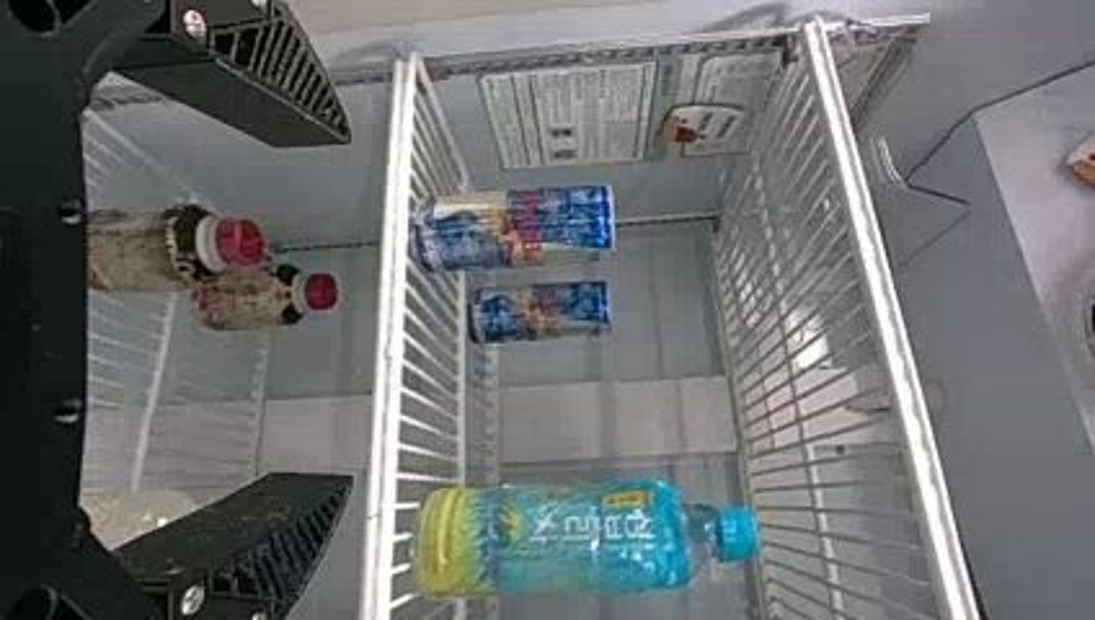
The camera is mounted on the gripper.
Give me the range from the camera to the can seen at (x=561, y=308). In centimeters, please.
I'd estimate 51.0 centimeters.
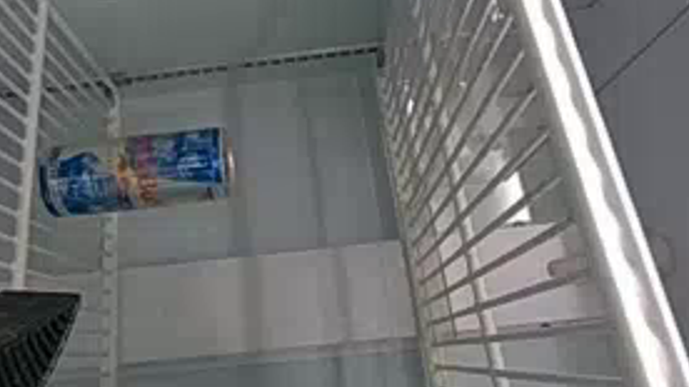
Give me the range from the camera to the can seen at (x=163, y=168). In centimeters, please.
I'd estimate 37.2 centimeters.
